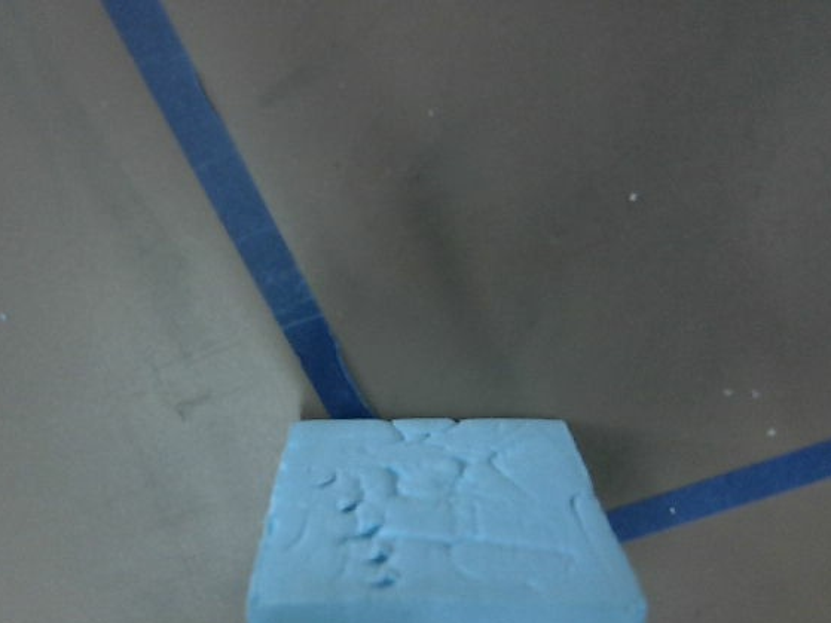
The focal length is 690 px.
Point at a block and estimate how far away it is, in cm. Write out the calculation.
Position in the image: (442, 571)
Edge pixels: (254, 566), (628, 566)
Apparent span = 628 - 254 = 374 px
Physical span ~ 5.9 cm
Depth = focal length * physical span / apparent span = 690 * 5.9 / 374 = 10.9 cm
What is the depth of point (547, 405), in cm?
16.5
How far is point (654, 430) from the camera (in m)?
0.166
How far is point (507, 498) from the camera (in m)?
0.128
